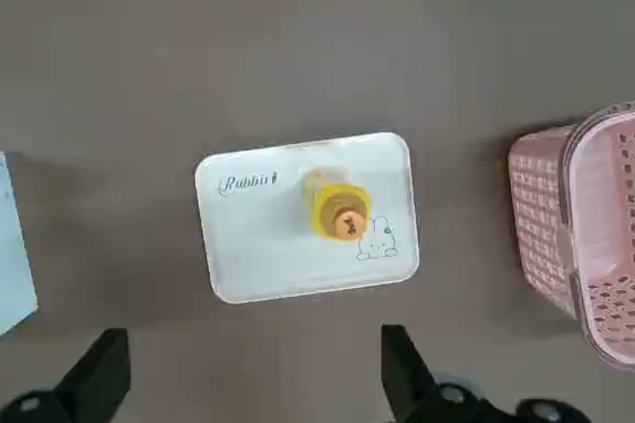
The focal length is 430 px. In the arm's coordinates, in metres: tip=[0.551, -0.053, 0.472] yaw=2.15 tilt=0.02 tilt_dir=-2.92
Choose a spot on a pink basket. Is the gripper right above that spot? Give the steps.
Pink basket: pixel (572, 174)
Going straight down, the gripper lands at: (275, 186)
Gap right in the image ≈ 0.315 m
Gap up in the image ≈ 0.031 m
Image right, in the arm's axes = (cos(yaw), sin(yaw)) = (cos(2.15), sin(2.15)) = (-0.547, 0.837)
Image up, in the arm's axes = (-sin(yaw), cos(yaw)) = (-0.837, -0.547)
Move = gap right × image right + gap up × image up = 0.315 × (-0.547, 0.837) + 0.031 × (-0.837, -0.547) = (-0.198, 0.247) m
New position = tip + move = (0.551, -0.053) + (-0.198, 0.247) = (0.353, 0.194) m
Length of the move = √((-0.198)² + 0.247²) = 0.317 m
Lined up (within 0.02 m)? 0.317 ≥ 0.02, so no
